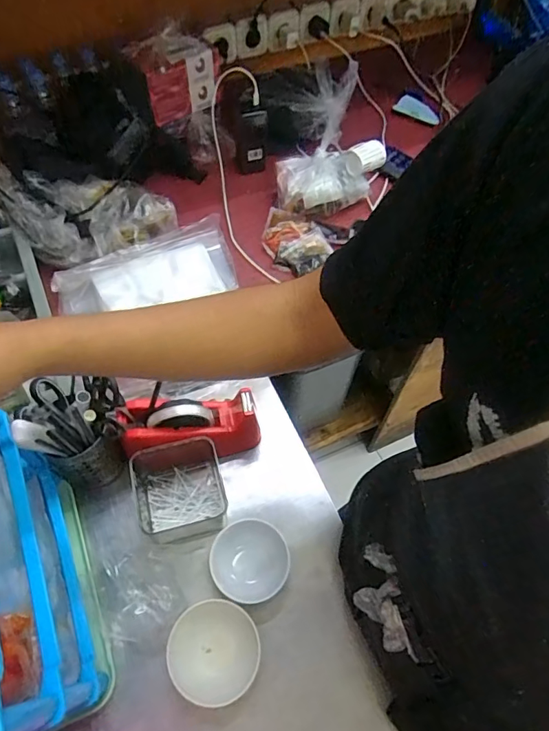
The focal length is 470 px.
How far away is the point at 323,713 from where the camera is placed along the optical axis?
0.541m

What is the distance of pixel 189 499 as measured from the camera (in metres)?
0.658

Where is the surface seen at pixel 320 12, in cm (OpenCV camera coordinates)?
(10.6, -82.1, 113.6)

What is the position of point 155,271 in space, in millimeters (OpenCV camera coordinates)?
(-215, -168, 837)

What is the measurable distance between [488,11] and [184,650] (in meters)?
1.584

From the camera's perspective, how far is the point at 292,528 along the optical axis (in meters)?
0.644

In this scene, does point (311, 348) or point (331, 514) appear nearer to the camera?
point (311, 348)

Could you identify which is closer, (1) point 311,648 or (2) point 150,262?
(1) point 311,648

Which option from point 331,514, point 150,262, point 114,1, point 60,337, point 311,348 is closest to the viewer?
point 60,337

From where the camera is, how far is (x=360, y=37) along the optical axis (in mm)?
1204

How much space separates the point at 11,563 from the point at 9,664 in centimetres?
10.0

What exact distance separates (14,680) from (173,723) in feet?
0.779

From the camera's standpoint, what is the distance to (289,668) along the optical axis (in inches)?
22.16

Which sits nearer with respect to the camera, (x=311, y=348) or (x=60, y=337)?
(x=60, y=337)

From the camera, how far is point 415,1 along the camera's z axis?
121.6 centimetres

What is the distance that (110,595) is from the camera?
22.53 inches

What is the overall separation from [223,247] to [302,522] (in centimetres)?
51.4

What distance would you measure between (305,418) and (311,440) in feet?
0.219

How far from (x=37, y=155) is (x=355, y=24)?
822 mm

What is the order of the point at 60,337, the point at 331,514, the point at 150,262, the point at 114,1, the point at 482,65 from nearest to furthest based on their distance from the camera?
the point at 60,337 → the point at 331,514 → the point at 150,262 → the point at 114,1 → the point at 482,65

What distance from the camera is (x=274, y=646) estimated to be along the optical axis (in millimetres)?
571

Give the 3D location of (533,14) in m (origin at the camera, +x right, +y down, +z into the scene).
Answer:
(0.674, -0.916, 1.305)

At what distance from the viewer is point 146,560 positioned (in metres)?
0.596
